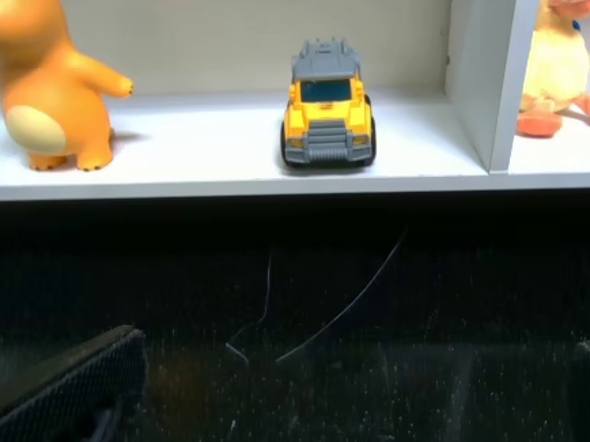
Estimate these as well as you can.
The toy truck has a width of 0.05 m.
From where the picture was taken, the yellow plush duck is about 0.33 m away.
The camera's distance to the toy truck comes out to 0.27 m.
